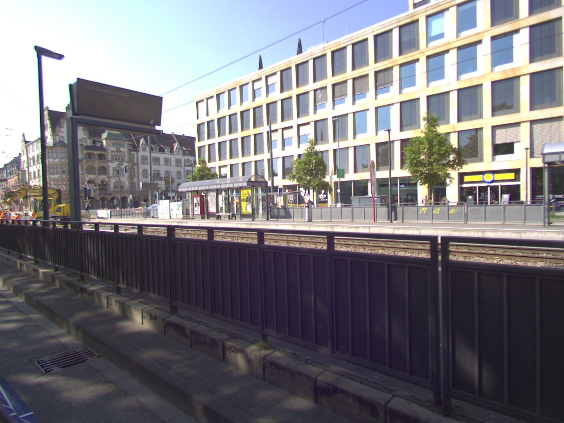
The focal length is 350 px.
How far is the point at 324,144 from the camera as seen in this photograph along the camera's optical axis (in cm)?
4236

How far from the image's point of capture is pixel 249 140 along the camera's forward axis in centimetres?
5116

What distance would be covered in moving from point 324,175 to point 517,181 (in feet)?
53.4

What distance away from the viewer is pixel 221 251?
8.43 metres

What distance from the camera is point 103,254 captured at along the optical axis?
5037mm

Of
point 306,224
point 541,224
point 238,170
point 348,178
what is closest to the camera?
point 541,224

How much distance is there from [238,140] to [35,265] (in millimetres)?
46211

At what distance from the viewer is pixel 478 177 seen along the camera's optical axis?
31.5 m

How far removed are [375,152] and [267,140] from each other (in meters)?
16.5

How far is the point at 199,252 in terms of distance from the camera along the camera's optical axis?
8.43 m

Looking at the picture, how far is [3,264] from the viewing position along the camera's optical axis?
9.02 m

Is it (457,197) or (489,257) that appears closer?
(489,257)

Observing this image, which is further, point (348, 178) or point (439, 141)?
point (348, 178)

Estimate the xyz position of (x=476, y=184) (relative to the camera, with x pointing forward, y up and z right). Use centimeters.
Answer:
(3172, 236, 1736)

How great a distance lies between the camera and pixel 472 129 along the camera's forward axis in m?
31.4

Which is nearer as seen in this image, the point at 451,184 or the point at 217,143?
the point at 451,184

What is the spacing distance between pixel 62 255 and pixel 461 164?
1100 inches

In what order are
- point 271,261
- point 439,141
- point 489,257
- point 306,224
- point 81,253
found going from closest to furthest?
point 81,253 < point 271,261 < point 489,257 < point 306,224 < point 439,141

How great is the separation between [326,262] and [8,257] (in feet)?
28.1

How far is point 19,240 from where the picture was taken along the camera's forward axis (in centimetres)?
846

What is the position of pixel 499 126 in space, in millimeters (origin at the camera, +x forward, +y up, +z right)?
(30073, 7030, 18388)

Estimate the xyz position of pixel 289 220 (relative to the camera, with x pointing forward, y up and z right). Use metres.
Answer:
(22.41, -0.54, 0.51)

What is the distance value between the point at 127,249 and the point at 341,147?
1486 inches
